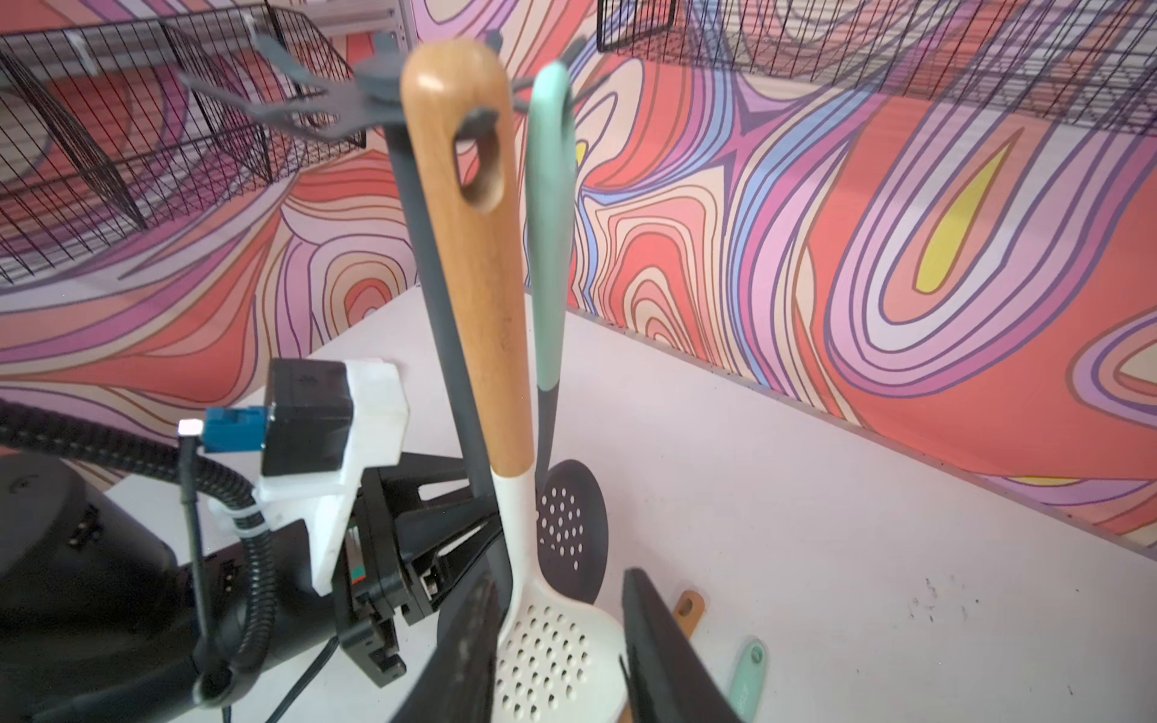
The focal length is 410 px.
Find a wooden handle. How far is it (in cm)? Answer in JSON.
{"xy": [455, 81], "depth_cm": 7.6}
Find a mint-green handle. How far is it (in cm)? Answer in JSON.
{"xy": [753, 661], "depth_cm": 36.2}
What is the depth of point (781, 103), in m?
0.439
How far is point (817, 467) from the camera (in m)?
0.500
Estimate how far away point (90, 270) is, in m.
0.446
